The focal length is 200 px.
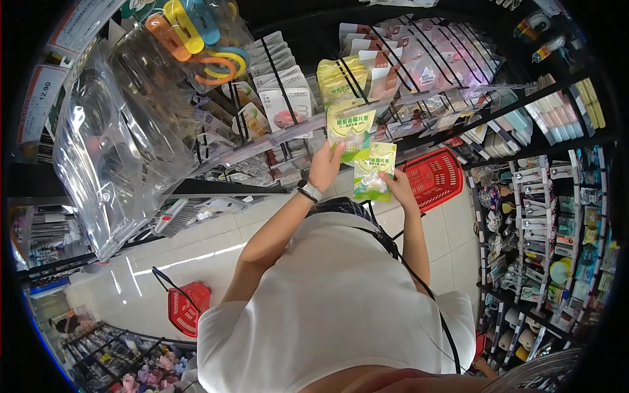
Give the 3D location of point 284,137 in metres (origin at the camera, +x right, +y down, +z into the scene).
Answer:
(-0.058, -0.099, 0.338)

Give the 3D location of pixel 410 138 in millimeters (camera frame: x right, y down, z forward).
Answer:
(663, -401, 1304)

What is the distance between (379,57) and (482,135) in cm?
114.3

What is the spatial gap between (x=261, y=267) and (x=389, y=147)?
0.415m

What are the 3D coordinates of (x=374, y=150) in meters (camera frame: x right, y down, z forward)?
(0.149, -0.118, 0.513)

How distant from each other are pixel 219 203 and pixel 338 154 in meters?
0.665

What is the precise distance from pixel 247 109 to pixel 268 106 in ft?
0.154

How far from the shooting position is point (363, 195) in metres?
0.563

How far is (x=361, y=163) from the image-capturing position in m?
0.526

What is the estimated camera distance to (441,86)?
1.583 feet

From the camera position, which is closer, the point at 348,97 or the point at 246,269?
the point at 246,269

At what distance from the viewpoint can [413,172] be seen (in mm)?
1439

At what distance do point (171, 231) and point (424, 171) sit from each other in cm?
179.4

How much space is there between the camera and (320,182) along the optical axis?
418 millimetres

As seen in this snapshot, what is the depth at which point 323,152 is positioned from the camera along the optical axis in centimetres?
40.9

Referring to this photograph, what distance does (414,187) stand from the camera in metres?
1.472

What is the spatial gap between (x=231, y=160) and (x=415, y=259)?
46.8 centimetres

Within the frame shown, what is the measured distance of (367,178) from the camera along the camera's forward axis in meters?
0.540

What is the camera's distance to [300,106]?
16.19 inches
